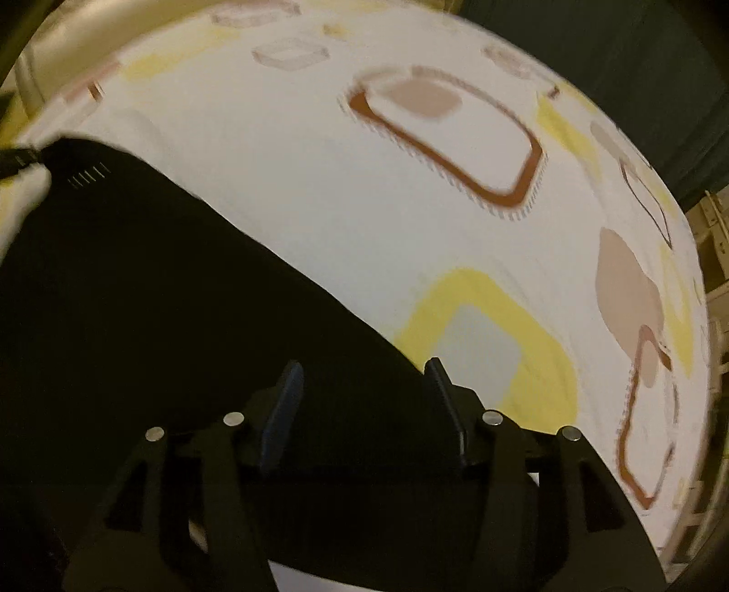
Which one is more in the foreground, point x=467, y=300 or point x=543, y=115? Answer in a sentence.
I'd say point x=467, y=300.
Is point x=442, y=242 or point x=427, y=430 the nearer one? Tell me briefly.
point x=427, y=430
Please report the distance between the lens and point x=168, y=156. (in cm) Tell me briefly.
Depth: 20.8cm.
